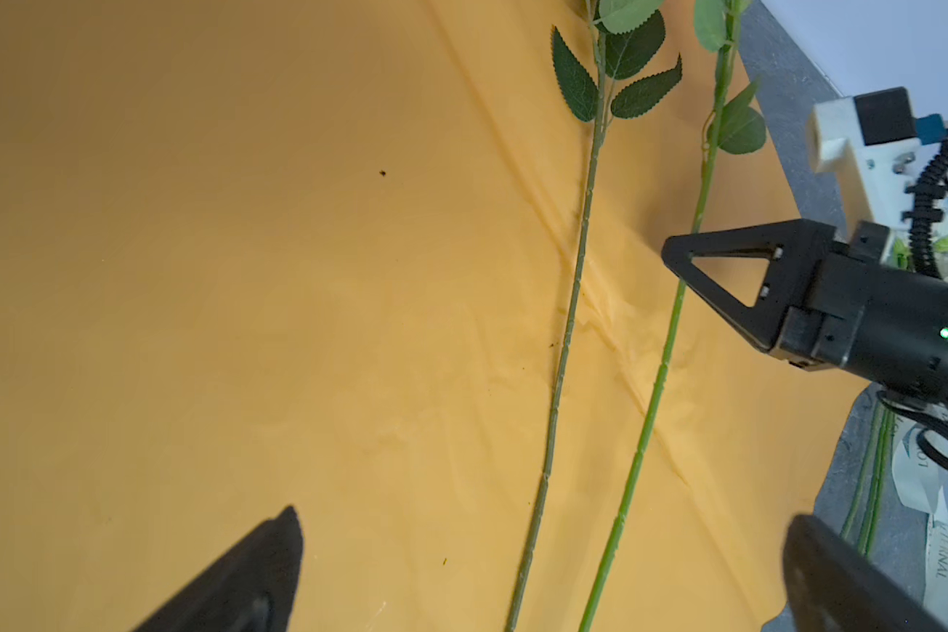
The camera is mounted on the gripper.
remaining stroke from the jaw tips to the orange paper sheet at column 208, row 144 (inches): 5.5
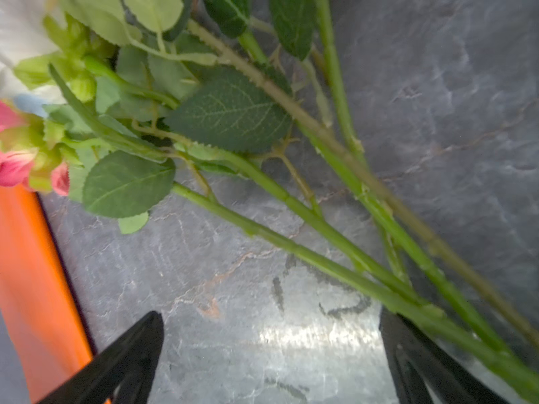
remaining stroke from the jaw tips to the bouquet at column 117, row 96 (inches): 2.2
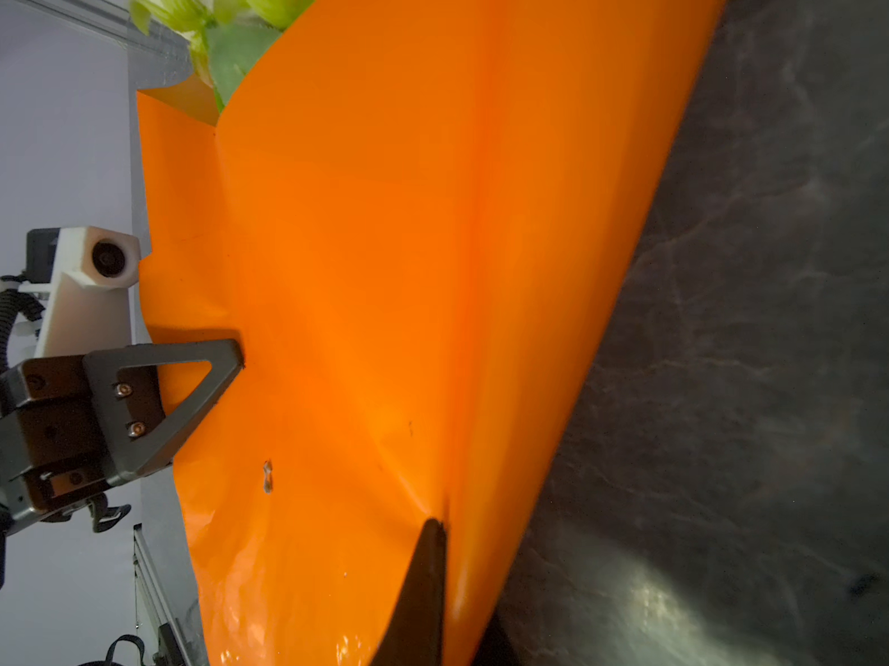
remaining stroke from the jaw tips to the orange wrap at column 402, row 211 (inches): 1.6
